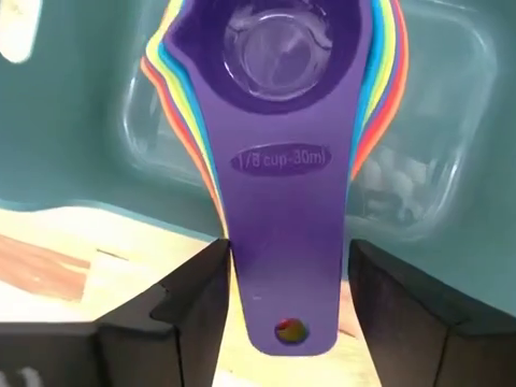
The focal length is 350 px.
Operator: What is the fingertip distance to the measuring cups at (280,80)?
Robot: About 2.1 inches
